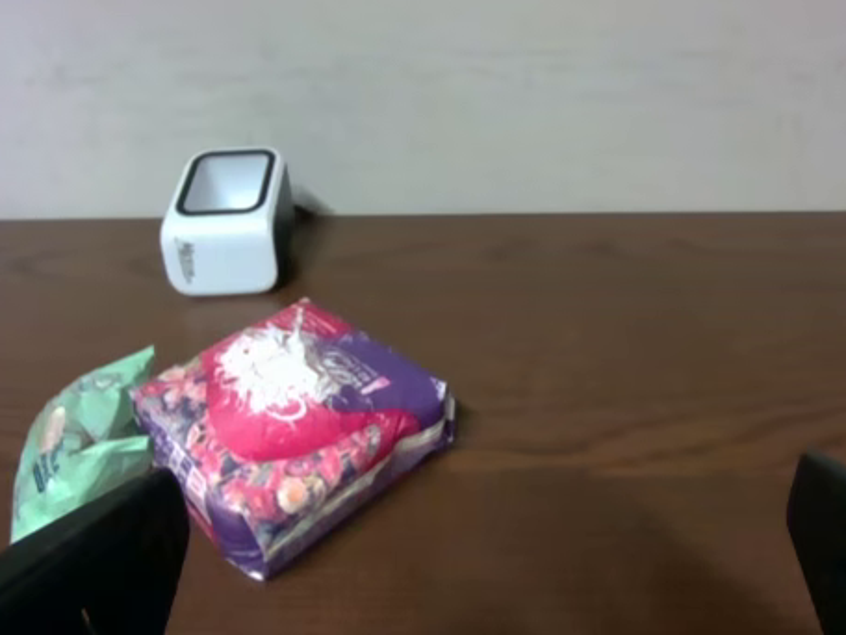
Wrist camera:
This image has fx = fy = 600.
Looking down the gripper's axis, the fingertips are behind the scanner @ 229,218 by 14.3 in.
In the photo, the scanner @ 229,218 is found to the left of the gripper.
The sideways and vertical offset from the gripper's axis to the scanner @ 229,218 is 7.4 in left and 2.4 in down.
